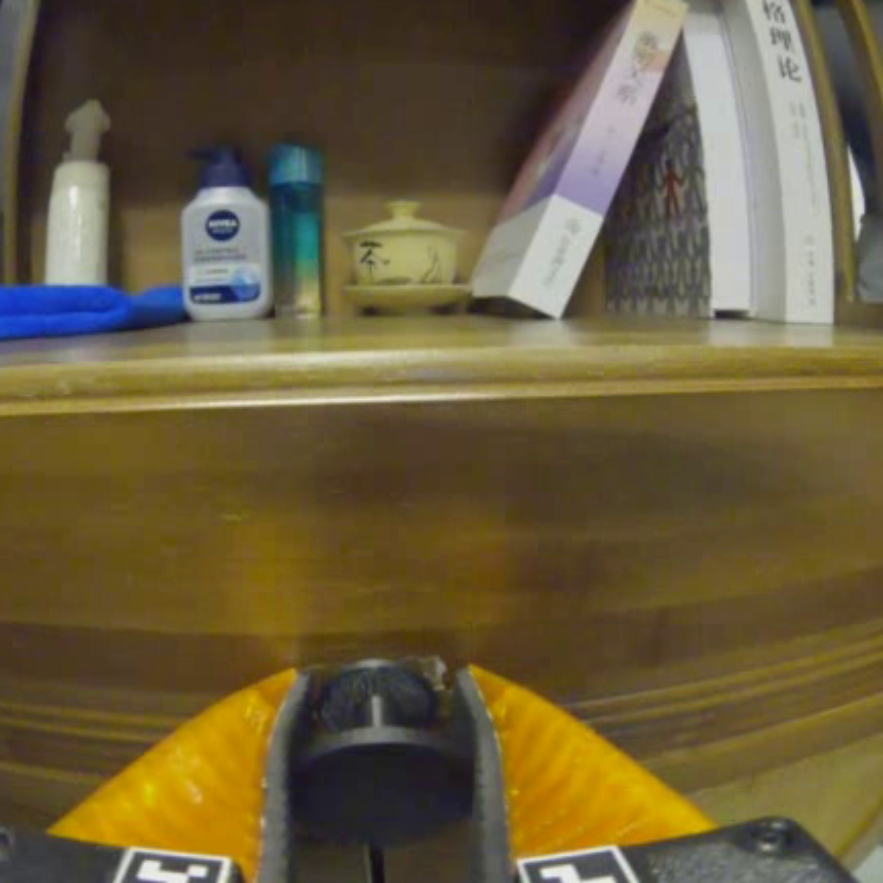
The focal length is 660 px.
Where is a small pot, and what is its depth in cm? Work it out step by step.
Position in the image: (397, 249)
Endpoints: (348, 243), (458, 243)
Size in the image = 458 - 348 = 110 px
Real size ~ 7.0 cm
Depth = focal length * real size / size in the image = 660 * 7.0 / 110 = 42.0 cm
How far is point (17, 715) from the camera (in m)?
0.136
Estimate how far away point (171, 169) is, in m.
0.455
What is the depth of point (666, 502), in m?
0.134
